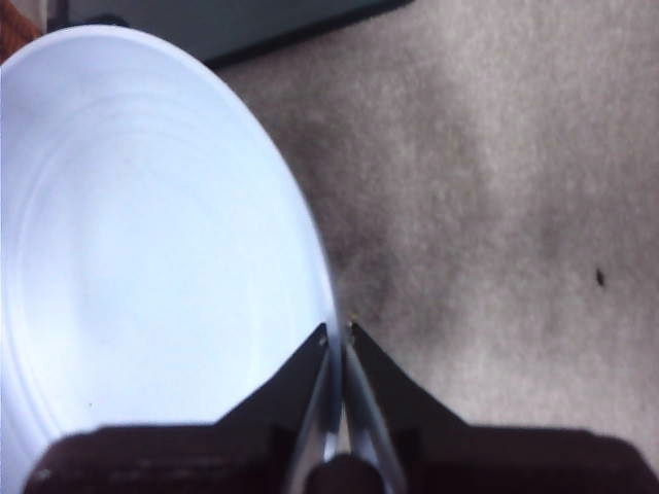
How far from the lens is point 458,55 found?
19.0 cm

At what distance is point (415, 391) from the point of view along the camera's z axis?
91 millimetres

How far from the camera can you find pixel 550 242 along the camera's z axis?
6.68 inches

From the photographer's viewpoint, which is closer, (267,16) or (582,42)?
(582,42)

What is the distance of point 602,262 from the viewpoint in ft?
0.529

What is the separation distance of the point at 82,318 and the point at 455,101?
17.8 centimetres

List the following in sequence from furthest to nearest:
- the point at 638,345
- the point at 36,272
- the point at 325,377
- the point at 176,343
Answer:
the point at 36,272 → the point at 176,343 → the point at 638,345 → the point at 325,377

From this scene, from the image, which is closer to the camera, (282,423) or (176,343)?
(282,423)

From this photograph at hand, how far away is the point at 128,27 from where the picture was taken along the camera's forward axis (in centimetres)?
29.2

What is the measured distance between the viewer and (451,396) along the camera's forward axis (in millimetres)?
185

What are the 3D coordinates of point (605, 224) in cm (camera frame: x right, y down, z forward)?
(9.3, -0.7, 16.1)

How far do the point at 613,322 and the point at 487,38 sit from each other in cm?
11.6

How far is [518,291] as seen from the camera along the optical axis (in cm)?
17.4

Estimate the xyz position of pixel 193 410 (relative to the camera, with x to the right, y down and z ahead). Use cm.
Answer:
(-5.4, 6.2, 17.5)

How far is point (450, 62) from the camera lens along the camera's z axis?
0.628ft

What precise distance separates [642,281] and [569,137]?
55mm

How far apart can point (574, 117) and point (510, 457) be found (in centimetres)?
14.9
